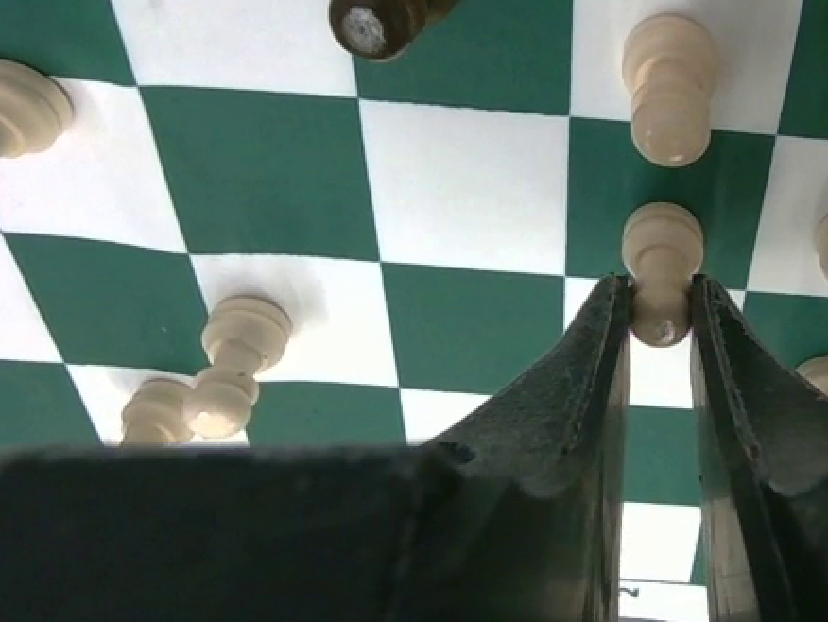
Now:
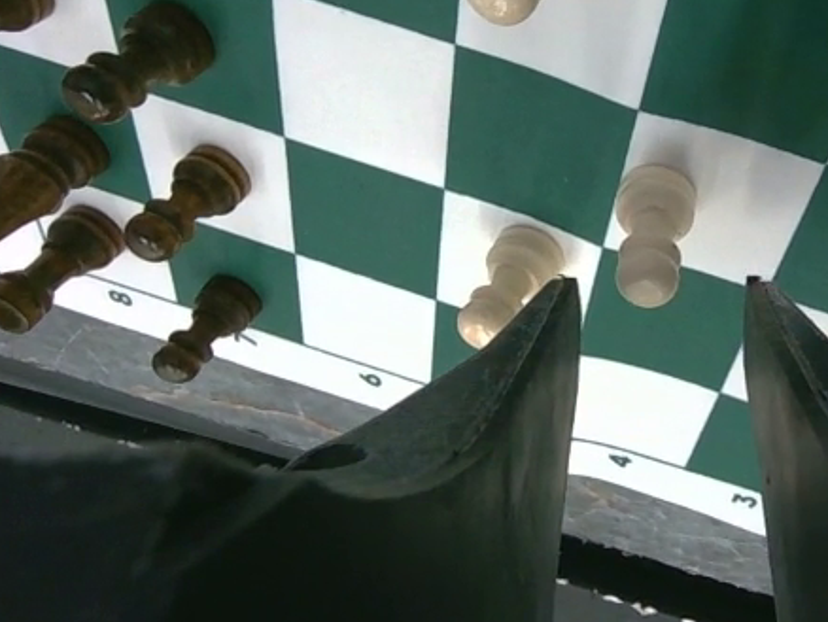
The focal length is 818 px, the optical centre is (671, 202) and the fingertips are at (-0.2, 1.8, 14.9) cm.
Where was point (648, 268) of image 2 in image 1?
[208, 403]
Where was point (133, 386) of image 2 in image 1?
out of view
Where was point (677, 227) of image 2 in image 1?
[260, 351]
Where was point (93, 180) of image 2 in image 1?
out of view
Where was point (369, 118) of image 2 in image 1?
out of view
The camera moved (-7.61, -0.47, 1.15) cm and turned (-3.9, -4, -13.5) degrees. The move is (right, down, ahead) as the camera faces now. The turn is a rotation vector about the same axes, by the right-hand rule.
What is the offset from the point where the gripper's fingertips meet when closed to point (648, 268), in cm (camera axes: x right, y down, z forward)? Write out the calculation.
In image 1: (208, 403)
Lens distortion: small
With the camera's turn undone = (208, 403) rotated by (3.9, 4, 13.5) degrees = (259, 238)
Disparity in x = 259 - 648 = -389 px
Pixels from centre = 259 - 671 = -412 px
Depth = (focal length * move right - pixels from centre * move ahead) / disparity = (818 * (-7.61) - (-412) * 1.15) / (-389) = (-6224.98 - (-473.8)) / (-389) = -5751.18 / (-389) = 14.8 cm
Right of the camera = (x - centre x) * depth / focal length = (648 - 671) * 14.8 / 818 = -0.4 cm
Down from the camera = (y - centre y) * depth / focal length = (268 - 202) * 14.8 / 818 = 1.2 cm
Offset = (right, down, depth) - fingertips = (-0.4, 1.2, 14.8) - (-0.2, 1.8, 14.9) = (-0.2, -0.6, -0.1) cm
Is that point where the fingertips would close? yes
